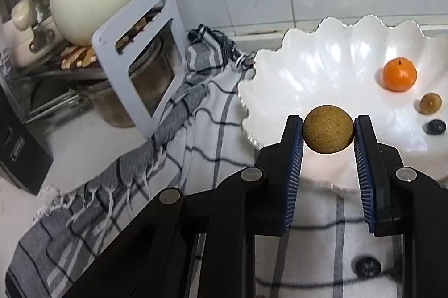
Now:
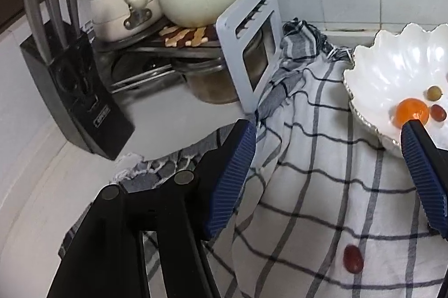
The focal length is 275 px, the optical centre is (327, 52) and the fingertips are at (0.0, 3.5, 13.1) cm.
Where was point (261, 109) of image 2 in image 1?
[158, 133]
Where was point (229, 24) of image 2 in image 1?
[105, 39]
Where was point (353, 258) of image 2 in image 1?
out of view
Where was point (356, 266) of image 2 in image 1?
out of view
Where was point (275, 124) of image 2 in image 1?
[175, 149]
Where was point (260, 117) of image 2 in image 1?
[159, 142]
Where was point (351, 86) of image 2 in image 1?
[249, 100]
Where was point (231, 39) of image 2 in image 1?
[111, 57]
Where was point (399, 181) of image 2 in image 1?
[318, 214]
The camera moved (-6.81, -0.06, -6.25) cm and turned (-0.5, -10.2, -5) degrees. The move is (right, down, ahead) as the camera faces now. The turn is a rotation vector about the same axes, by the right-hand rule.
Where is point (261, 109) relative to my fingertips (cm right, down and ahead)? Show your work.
Match in image 1: (158, 133)
Lens distortion: too large to triangulate
Depth by eye ≈ 37.7 cm
Right of the camera ≈ -9.5 cm
Down from the camera ≈ 8.1 cm
Offset = (right, down, depth) - fingertips = (-9.5, 8.1, 37.7) - (0.0, 3.5, 13.1) = (-9.5, 4.6, 24.6) cm
Would the fingertips close on that exact spot? no
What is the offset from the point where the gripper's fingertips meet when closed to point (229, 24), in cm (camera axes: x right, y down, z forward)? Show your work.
Match in image 1: (105, 39)
Lens distortion: too large to triangulate
Depth by eye ≈ 31.9 cm
Right of the camera ≈ -12.0 cm
Down from the camera ≈ -3.5 cm
Offset = (right, down, depth) - fingertips = (-12.0, -3.5, 31.9) - (0.0, 3.5, 13.1) = (-12.0, -7.0, 18.8) cm
Would the fingertips close on that exact spot? no
